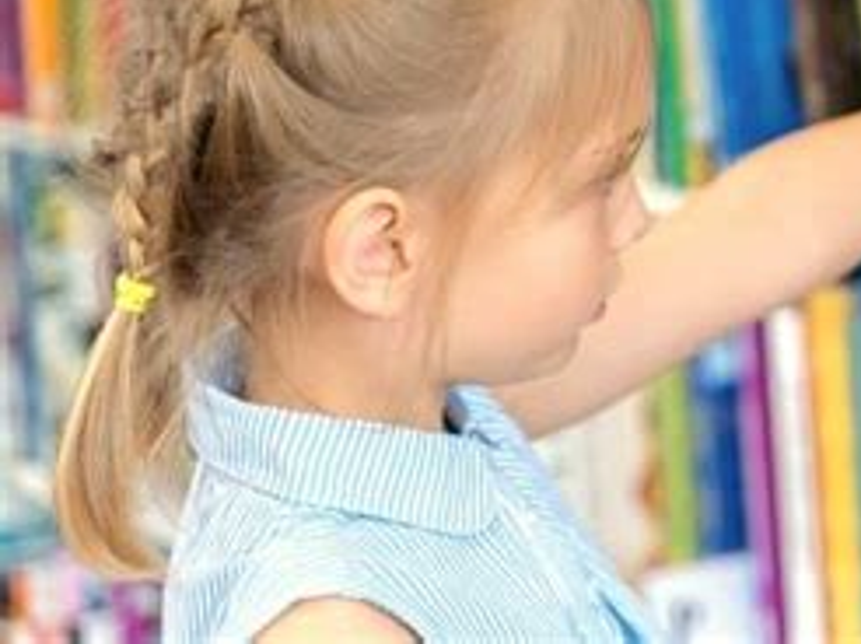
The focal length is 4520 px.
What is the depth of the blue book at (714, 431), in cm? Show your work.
Endpoints: (714, 341), (720, 553)
True size ≈ 12.3 cm
Apparent size = √((720 - 714)² + (553 - 341)²) = 212 px
Distance from the camera = focal length × true size / apparent size = 4520 × 12.3 / 212 = 262.2 cm
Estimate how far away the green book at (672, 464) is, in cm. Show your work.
Endpoints: (668, 372), (682, 562)
True size ≈ 11.1 cm
Apparent size = √((682 - 668)² + (562 - 372)²) = 191 px
Distance from the camera = focal length × true size / apparent size = 4520 × 11.1 / 191 = 262.7 cm
